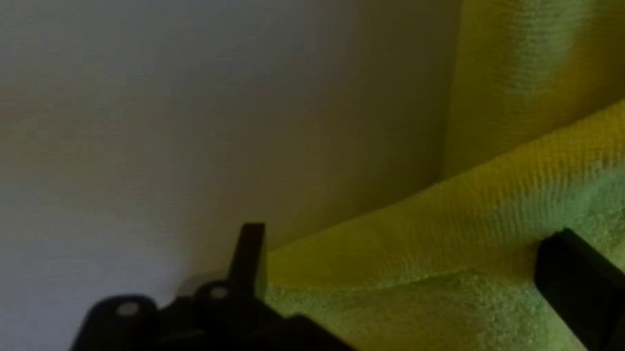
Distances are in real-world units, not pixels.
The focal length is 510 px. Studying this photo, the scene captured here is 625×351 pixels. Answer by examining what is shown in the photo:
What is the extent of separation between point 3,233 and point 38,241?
12mm

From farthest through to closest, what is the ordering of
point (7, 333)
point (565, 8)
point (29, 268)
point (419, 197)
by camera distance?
point (7, 333), point (29, 268), point (419, 197), point (565, 8)

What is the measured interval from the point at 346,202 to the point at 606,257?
8.4cm

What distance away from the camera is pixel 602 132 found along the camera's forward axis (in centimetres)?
13.1

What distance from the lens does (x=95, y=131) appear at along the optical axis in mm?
161

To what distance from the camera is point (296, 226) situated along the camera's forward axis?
188 millimetres

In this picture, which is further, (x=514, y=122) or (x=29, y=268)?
(x=29, y=268)

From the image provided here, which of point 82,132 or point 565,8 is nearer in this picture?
point 565,8

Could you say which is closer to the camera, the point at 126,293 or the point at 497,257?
the point at 497,257

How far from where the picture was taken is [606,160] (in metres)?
0.13

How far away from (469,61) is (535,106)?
0.072 feet

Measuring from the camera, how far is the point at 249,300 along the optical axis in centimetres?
11.3

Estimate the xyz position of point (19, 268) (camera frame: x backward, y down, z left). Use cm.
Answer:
(-20.0, 3.7, 11.6)

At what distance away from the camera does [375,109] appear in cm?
15.7

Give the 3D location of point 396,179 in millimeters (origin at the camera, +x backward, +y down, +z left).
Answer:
(-175, 1, -29)

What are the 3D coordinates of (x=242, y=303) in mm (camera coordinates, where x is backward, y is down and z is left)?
(-111, 28, 15)

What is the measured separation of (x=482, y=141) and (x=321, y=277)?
0.07 m

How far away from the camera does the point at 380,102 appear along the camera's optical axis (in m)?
0.16

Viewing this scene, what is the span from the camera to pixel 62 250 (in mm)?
194

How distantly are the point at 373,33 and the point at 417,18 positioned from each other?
12 millimetres

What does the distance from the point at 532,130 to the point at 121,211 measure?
5.45 inches

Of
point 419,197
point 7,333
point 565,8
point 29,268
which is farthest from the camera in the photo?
point 7,333

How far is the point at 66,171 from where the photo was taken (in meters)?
0.17
